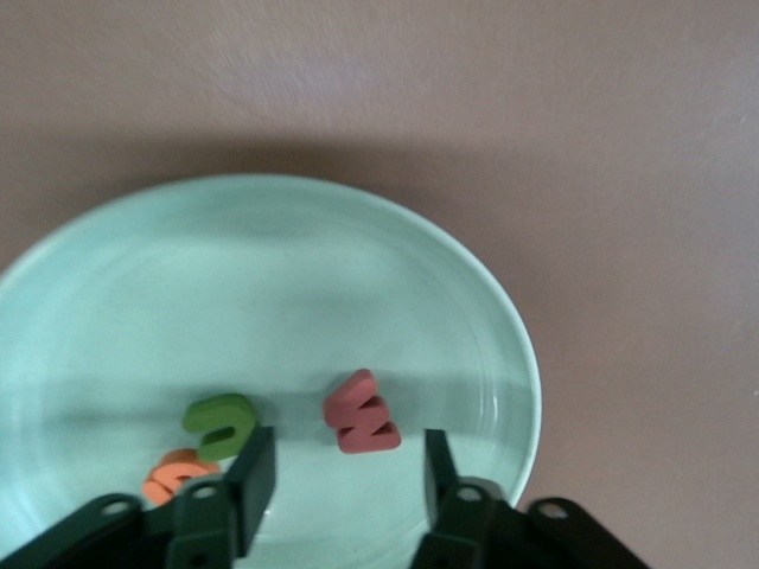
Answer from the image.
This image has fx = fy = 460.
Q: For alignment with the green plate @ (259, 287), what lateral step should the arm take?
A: My estimate is 3.3 centimetres left.
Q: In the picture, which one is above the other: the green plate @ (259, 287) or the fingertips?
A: In the picture, the green plate @ (259, 287) is above the fingertips.
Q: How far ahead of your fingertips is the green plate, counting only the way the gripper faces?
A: Around 0.5 centimetres to go.
